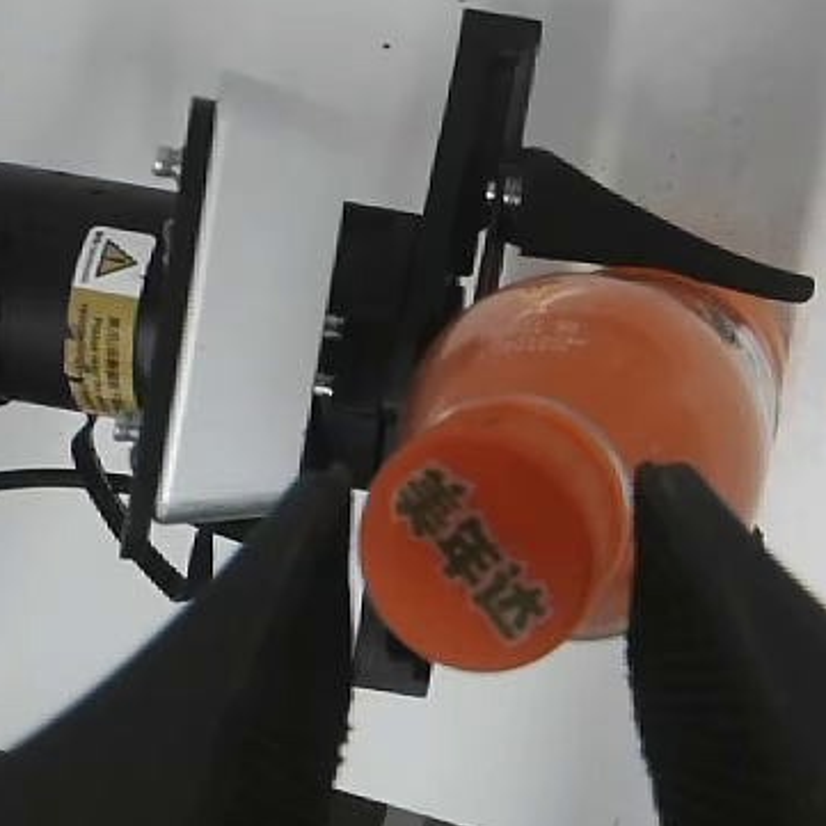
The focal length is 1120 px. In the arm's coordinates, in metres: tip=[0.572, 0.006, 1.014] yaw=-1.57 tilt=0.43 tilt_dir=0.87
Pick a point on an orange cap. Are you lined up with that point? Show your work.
Orange cap: at (493, 531)
Where the gripper would land: (503, 543)
Gap right in the image ≈ -0.002 m
Gap up in the image ≈ 0.001 m
Image right, in the arm's axes = (cos(yaw), sin(yaw)) = (cos(-1.57), sin(-1.57)) = (0.001, -1.000)
Image up, in the arm's axes = (-sin(yaw), cos(yaw)) = (1.000, 0.001)
Move = gap right × image right + gap up × image up = -0.002 × (0.001, -1.000) + 0.001 × (1.000, 0.001) = (0.001, 0.002) m
New position = tip + move = (0.572, 0.006) + (0.001, 0.002) = (0.573, 0.008) m
Length of the move = √(0.001² + 0.002²) = 0.002 m
Lined up (within 0.02 m)? 0.002 < 0.02, so yes
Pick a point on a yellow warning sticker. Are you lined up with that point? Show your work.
Yellow warning sticker: at (106, 257)
Where the gripper would land: (503, 543)
Gap right in the image ≈ -0.120 m
Gap up in the image ≈ 0.020 m
Image right, in the arm's axes = (cos(yaw), sin(yaw)) = (cos(-1.57), sin(-1.57)) = (0.001, -1.000)
Image up, in the arm's axes = (-sin(yaw), cos(yaw)) = (1.000, 0.001)
Move = gap right × image right + gap up × image up = -0.120 × (0.001, -1.000) + 0.020 × (1.000, 0.001) = (0.020, 0.120) m
New position = tip + move = (0.572, 0.006) + (0.020, 0.120) = (0.592, 0.126) m
Length of the move = √(0.020² + 0.120²) = 0.122 m
Lined up (within 0.02 m)? 0.122 ≥ 0.02, so no
